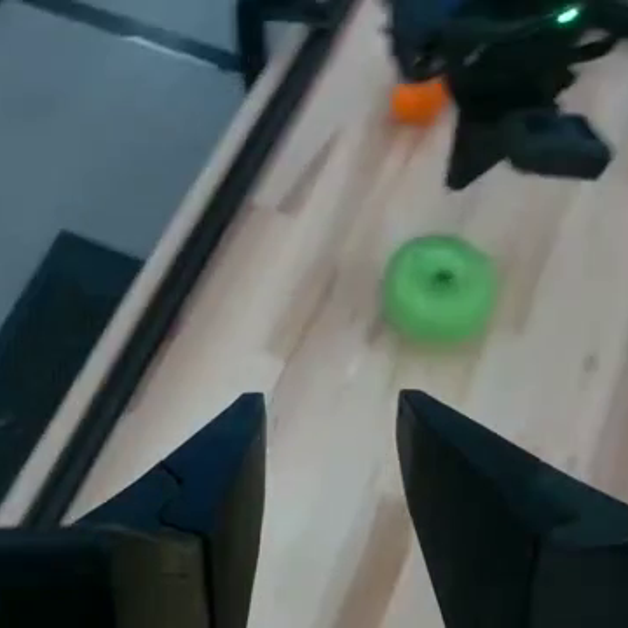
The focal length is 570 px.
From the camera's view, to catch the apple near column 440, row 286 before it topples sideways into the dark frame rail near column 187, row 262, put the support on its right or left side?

left

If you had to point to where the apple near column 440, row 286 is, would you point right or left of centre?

right

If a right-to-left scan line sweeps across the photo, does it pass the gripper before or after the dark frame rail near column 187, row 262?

before

